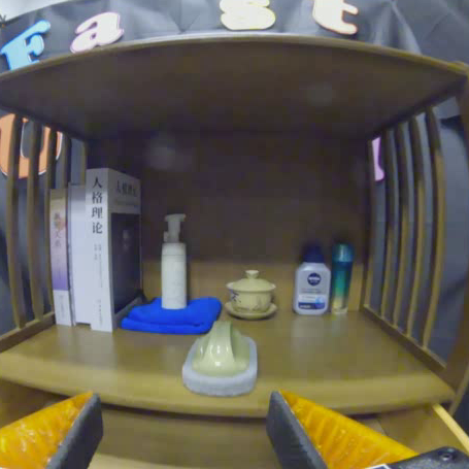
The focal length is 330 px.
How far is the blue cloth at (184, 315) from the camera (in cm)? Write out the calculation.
Physical size ≈ 13.7 cm
Endpoints: (128, 315), (219, 315)
Size in pixels = 219 - 128 = 91 px
Distance = focal length · physical size / size in pixels = 330 · 13.7 / 91 = 49.7 cm
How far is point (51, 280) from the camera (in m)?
0.487
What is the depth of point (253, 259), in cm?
59.6
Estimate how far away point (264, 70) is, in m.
0.296
